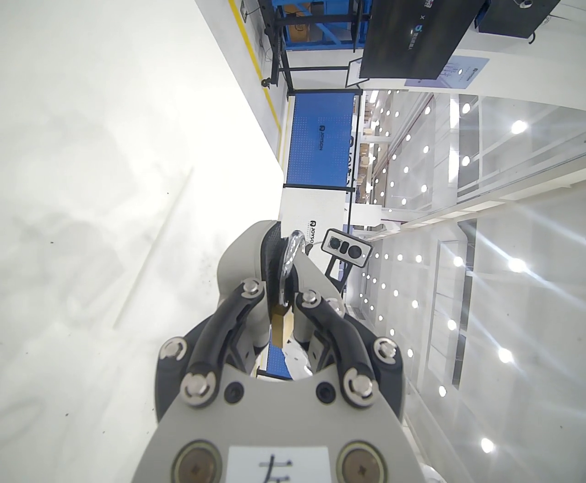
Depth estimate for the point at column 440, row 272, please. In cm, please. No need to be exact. 478 centimeters, roughly.
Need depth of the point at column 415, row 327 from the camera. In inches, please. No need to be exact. The point at column 415, row 327 sits about 209 inches away.
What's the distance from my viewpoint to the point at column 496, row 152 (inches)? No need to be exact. 144 inches, roughly.
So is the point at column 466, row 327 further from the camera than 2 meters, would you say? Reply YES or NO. YES.
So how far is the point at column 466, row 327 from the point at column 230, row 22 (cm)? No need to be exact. roughly 578 centimeters
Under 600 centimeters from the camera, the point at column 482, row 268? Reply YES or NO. YES.
